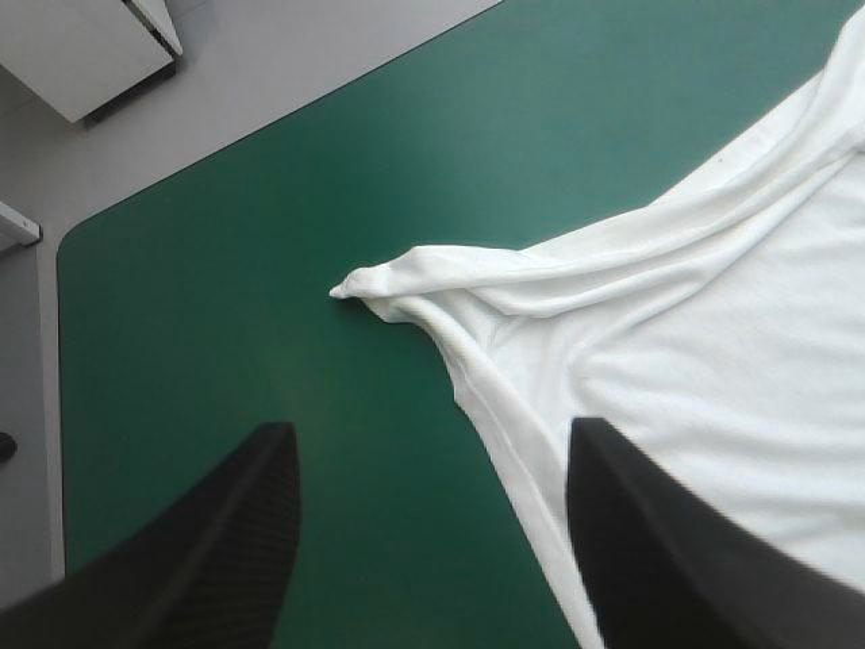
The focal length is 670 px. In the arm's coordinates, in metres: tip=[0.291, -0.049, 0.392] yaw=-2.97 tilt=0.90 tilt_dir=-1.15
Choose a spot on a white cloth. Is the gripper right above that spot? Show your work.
White cloth: pixel (695, 318)
Spot straight below the gripper: (601, 591)
Gap right in the image ~ 0.083 m
Gap up in the image ~ 0.158 m
Image right, in the arm's axes = (cos(yaw), sin(yaw)) = (cos(-2.97), sin(-2.97)) = (-0.985, -0.171)
Image up, in the arm's axes = (-sin(yaw), cos(yaw)) = (0.171, -0.985)
Move = gap right * image right + gap up * image up = 0.083 * (-0.985, -0.171) + 0.158 * (0.171, -0.985) = (-0.055, -0.170) m
Target = tip + move = (0.291, -0.049) + (-0.055, -0.170) = (0.236, -0.219) m
Length of the move = sqrt((-0.055)**2 + (-0.170)**2) = 0.179 m
Lined up (within 0.02 m)? 0.179 >= 0.02, so no
